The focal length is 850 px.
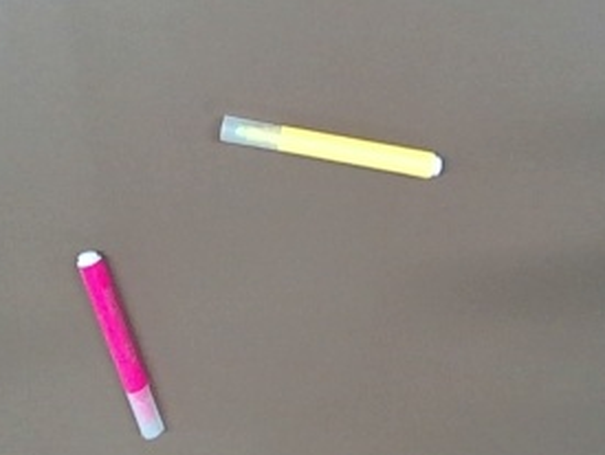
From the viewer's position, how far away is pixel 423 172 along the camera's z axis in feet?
1.669

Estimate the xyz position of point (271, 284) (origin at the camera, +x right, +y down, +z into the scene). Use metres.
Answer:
(-0.020, 0.036, 0.536)

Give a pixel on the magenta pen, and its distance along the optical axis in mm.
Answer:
(122, 343), 544 mm

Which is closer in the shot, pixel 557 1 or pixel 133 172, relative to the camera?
pixel 557 1

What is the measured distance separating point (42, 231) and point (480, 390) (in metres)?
0.298

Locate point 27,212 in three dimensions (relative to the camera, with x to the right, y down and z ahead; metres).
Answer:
(-0.171, -0.009, 0.526)

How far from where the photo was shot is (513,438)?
56.4 cm

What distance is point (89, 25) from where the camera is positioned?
49.3cm

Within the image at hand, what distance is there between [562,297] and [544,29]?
0.542ft

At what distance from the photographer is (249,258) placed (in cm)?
53.2

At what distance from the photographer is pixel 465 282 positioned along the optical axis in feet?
1.749

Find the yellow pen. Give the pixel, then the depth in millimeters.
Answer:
(331, 146), 506 millimeters

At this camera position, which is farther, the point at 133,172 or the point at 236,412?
the point at 236,412

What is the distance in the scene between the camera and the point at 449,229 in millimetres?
523

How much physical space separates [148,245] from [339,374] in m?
0.149

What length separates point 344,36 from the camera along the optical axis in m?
0.492

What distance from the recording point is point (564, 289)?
1.750ft

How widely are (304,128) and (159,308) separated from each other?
0.148 m
